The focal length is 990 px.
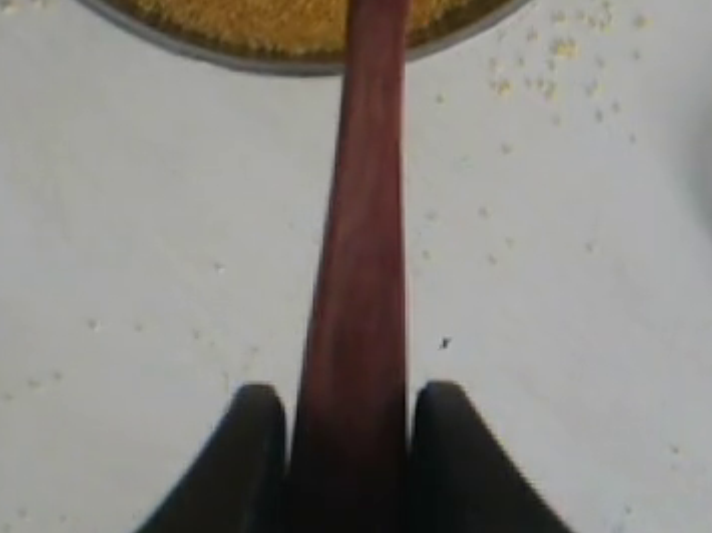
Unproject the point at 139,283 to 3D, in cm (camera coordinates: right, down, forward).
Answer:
(-5.7, 0.4, 26.1)

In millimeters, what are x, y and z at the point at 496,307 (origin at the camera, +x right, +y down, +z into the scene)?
(39, 11, 274)

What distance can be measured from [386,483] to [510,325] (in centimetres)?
17.5

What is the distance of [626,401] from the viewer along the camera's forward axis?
28.3 centimetres

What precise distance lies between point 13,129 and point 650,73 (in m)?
0.168

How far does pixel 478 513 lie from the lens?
0.089 meters

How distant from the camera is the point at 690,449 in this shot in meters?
0.289

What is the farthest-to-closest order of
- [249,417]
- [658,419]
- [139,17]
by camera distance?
[658,419], [139,17], [249,417]

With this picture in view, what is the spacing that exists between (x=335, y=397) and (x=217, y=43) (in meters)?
0.113

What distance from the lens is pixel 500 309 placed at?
10.78 inches

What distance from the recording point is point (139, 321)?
264 mm

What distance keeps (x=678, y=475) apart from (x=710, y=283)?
0.057 metres

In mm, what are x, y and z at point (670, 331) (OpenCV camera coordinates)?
(88, 18, 280)

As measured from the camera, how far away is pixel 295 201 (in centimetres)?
26.1

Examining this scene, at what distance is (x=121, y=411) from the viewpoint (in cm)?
26.8

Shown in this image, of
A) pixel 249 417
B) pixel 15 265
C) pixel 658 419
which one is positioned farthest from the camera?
pixel 658 419

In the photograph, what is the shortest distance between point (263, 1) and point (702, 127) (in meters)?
0.132

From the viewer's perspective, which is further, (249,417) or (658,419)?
(658,419)

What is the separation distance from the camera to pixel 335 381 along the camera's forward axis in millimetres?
106

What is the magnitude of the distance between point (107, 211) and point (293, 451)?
0.545 ft

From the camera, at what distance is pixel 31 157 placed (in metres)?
0.251

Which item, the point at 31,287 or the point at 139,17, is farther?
the point at 31,287

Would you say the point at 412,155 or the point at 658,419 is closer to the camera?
the point at 412,155
